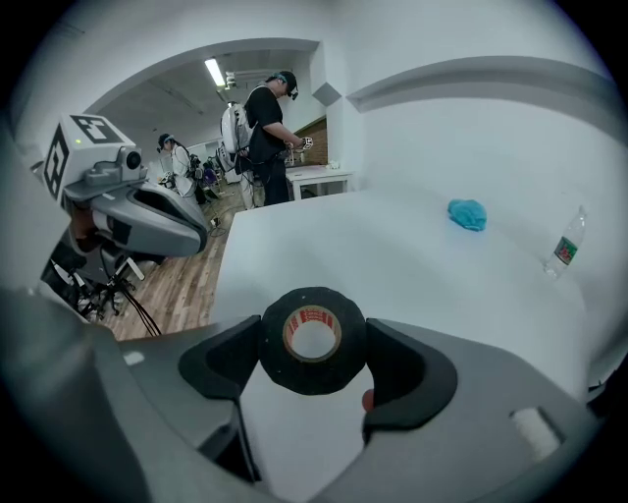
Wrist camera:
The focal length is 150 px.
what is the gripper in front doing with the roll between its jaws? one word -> Gripping
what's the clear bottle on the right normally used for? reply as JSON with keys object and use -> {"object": "bottle", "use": "holding drinks such as water"}
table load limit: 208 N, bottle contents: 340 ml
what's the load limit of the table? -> The table's load limit is 208 N.
Figure out whether the spot at pixel (316,167) or the spot at pixel (376,175) is nearer the camera. -> the spot at pixel (376,175)
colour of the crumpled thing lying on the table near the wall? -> Light blue
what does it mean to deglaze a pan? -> Loosening browned bits with liquid
the depth at the tape at (295,372)? -> 3.3 inches
